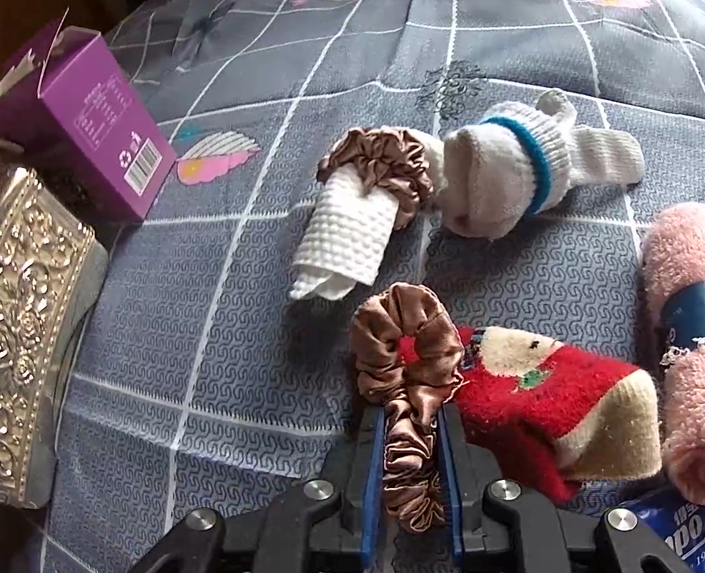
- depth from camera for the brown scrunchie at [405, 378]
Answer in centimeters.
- 12.1 cm
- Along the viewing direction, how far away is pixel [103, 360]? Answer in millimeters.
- 184 mm
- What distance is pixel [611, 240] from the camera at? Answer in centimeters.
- 14.9 cm
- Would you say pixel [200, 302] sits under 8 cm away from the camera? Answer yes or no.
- no
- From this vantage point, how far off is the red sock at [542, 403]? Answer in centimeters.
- 10.0 cm
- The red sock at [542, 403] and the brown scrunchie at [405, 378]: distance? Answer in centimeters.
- 4.5 cm
